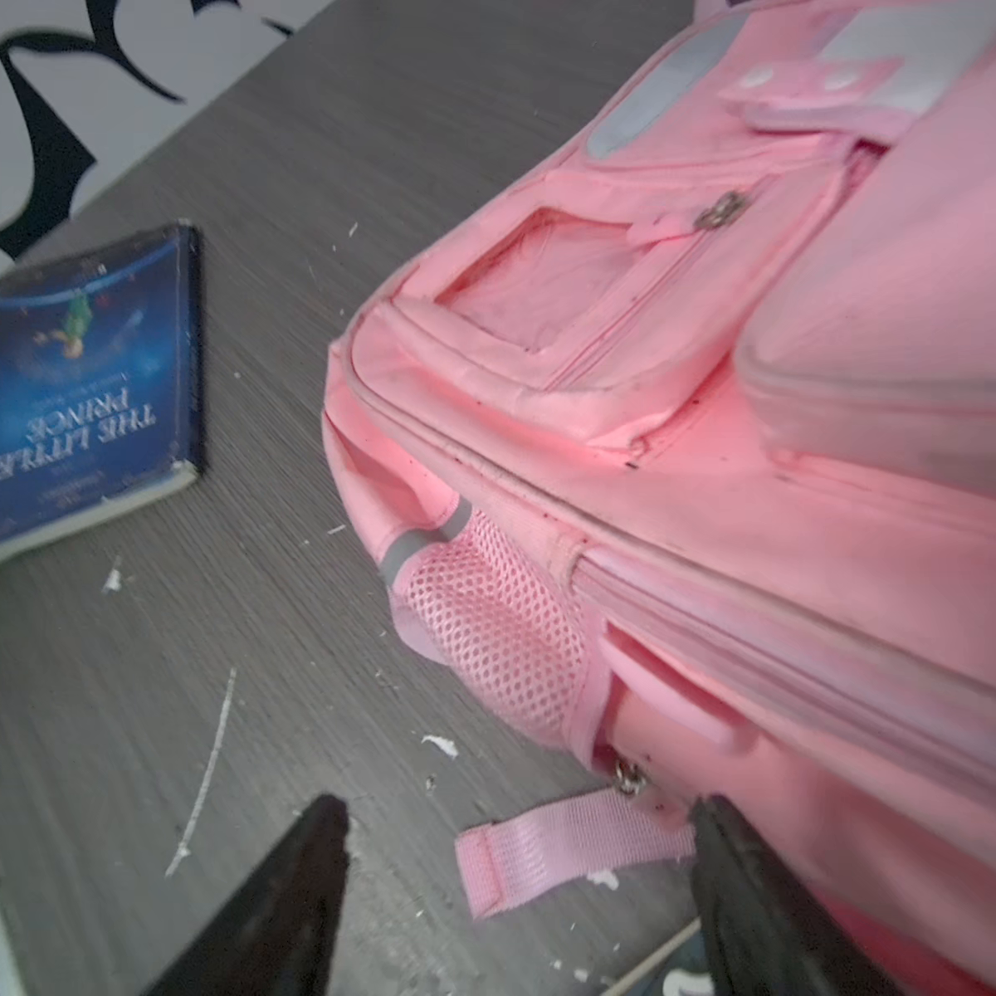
How far must you still advance to be level with the flat pink webbing strap seen at [563, 844]? Tell me briefly.
Answer:
The flat pink webbing strap seen at [563, 844]: 2.7 inches.
The flat pink webbing strap seen at [563, 844] is the target. How far do I shift sideways and vertically to align? Tell me briefly.
Answer:
Translate 0.6 inches right and 4.3 inches down.
